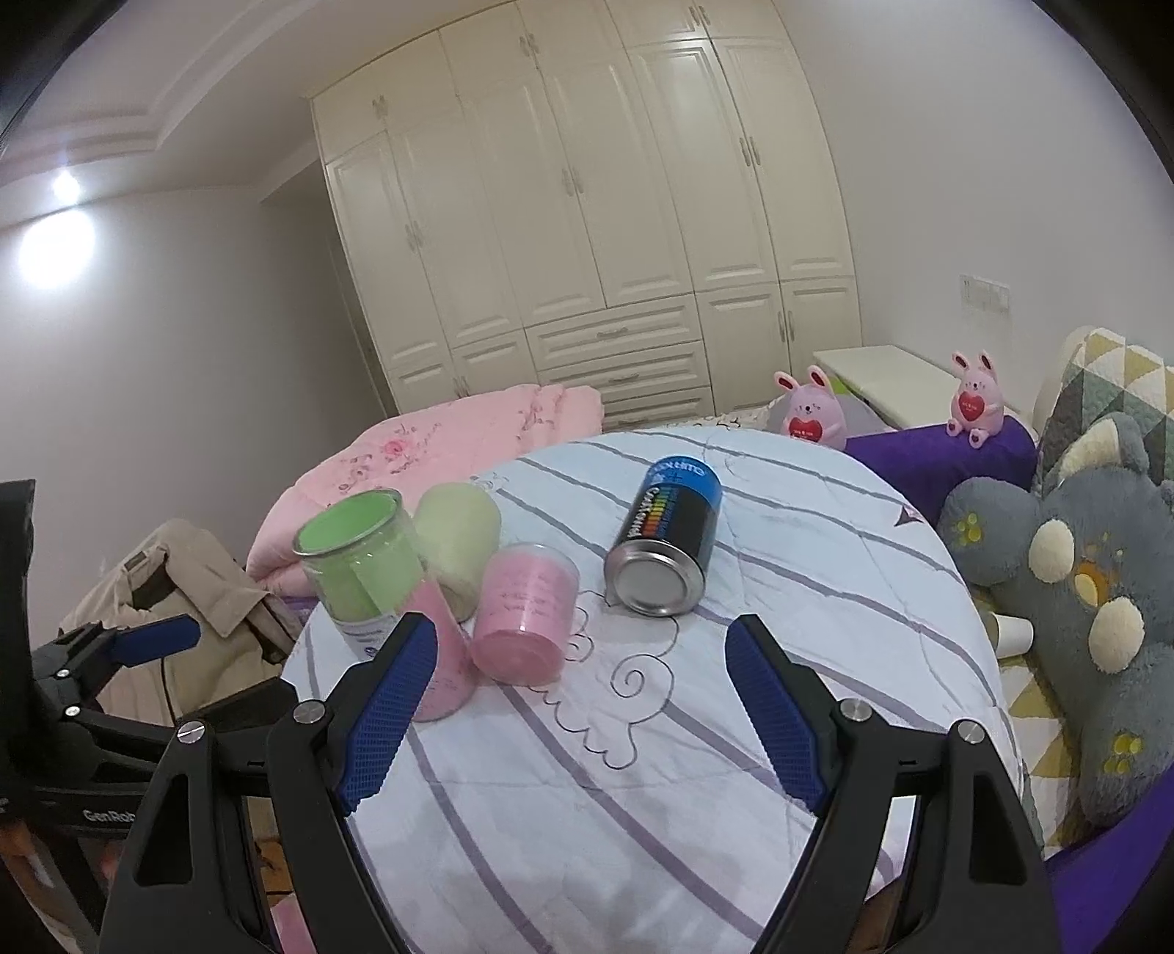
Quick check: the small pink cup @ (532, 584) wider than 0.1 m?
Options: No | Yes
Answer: No
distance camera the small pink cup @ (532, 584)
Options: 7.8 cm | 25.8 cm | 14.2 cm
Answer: 25.8 cm
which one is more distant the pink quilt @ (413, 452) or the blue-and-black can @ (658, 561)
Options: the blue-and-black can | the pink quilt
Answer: the pink quilt
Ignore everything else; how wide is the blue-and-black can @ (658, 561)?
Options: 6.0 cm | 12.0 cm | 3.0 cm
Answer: 6.0 cm
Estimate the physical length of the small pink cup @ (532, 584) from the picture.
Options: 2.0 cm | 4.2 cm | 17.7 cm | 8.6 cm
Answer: 8.6 cm
